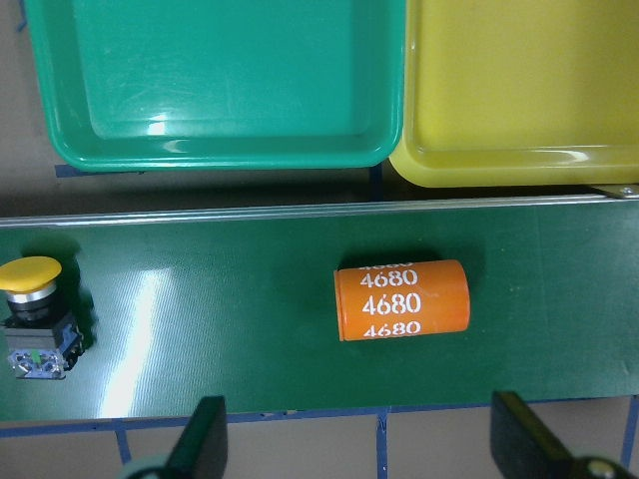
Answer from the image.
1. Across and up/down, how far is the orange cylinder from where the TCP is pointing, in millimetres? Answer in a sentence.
Shift it 37 mm right and 6 mm up.
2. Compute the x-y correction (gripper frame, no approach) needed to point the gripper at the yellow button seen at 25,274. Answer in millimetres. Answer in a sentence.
Go 195 mm left and 22 mm up.
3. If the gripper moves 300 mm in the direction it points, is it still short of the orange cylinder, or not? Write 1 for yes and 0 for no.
0
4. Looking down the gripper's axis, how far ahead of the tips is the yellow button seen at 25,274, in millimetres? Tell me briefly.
About 128 mm, forward only.
